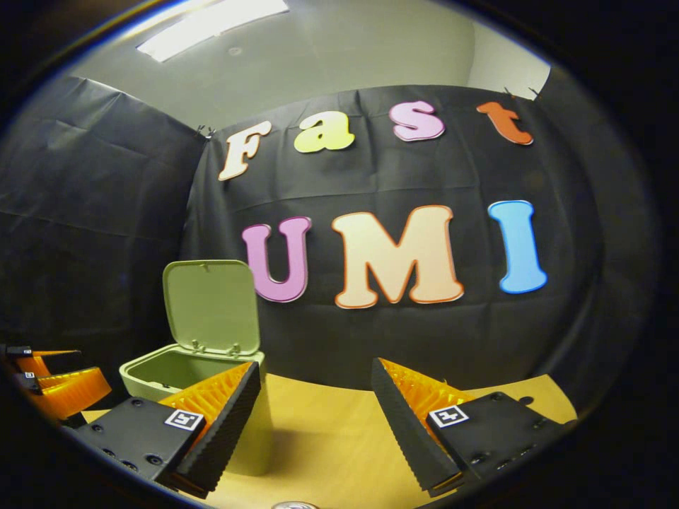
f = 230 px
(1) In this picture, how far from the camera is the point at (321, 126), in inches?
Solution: 30.7
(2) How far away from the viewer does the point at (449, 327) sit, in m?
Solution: 0.547
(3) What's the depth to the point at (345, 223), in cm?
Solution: 68.6
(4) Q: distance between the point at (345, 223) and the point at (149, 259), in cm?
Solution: 78.8
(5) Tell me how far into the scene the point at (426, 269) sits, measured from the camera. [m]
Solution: 0.596
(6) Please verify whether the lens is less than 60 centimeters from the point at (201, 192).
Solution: No
